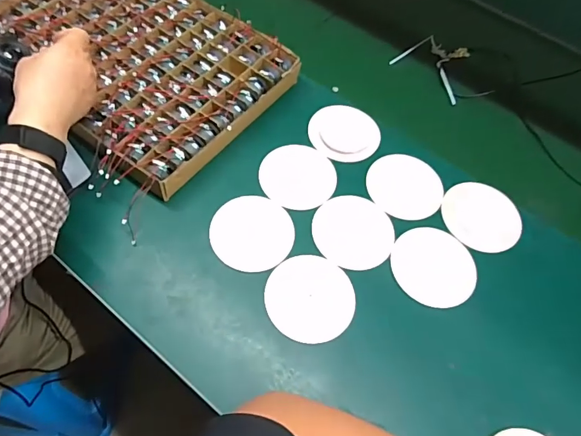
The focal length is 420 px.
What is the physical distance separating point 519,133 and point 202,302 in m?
0.52

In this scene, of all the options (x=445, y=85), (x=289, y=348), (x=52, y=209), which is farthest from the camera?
(x=445, y=85)

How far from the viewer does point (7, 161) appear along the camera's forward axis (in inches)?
14.46

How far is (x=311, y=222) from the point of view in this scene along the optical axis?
533mm

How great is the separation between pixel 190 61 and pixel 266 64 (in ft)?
0.36

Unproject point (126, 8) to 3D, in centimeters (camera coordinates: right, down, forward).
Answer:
(-25.4, -32.4, 64.1)

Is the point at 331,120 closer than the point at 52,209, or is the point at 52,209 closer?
the point at 52,209

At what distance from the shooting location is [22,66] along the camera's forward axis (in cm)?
41.9

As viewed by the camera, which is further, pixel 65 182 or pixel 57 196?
pixel 65 182

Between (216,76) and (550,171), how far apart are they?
484mm

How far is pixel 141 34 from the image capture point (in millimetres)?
617

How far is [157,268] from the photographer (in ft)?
1.64

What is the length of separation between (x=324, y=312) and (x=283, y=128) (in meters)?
0.27

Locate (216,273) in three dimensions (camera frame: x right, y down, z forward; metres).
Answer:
(-0.088, 0.064, 0.495)

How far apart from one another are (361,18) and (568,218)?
0.59m

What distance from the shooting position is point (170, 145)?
528 mm

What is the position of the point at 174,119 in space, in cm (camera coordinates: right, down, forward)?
(-15.2, -12.9, 54.8)

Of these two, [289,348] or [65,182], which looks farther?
[65,182]

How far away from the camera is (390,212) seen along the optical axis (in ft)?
1.81

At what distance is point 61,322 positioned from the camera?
24.50 inches

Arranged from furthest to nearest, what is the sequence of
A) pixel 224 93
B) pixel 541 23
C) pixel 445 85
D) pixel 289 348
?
pixel 541 23 > pixel 445 85 > pixel 224 93 > pixel 289 348

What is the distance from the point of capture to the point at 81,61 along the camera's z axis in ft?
1.44

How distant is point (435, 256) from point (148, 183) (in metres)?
0.36
